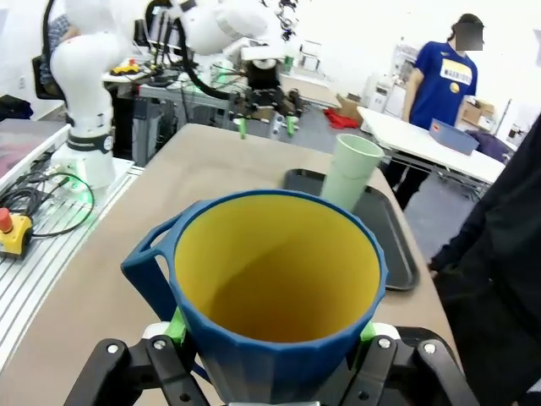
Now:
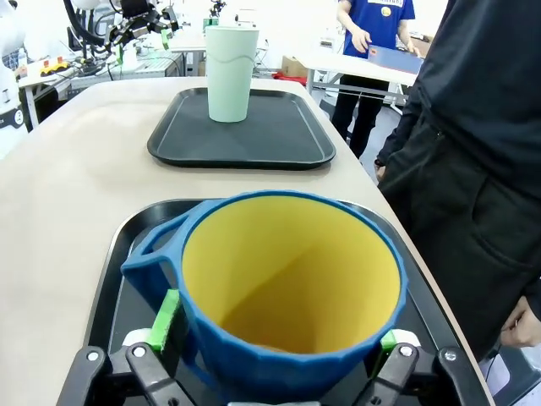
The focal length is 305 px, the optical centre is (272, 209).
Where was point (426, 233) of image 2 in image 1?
[463, 346]
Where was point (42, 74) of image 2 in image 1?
[112, 72]
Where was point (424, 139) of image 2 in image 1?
[478, 274]
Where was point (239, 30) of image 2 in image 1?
[368, 157]
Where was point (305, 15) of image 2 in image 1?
[366, 58]
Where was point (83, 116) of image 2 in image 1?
[191, 174]
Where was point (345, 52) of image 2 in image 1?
[407, 119]
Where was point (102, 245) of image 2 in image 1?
hidden
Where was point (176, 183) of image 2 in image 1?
hidden
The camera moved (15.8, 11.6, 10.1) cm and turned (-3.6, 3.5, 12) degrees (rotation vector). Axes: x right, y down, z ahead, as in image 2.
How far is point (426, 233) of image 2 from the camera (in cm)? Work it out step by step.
In image 1: (463, 346)
Lens distortion: too large to triangulate
Depth by eye ~ 37.7 cm
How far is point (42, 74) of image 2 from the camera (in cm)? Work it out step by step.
In image 1: (112, 72)
Lens distortion: too large to triangulate
Depth by eye ~ 133.0 cm
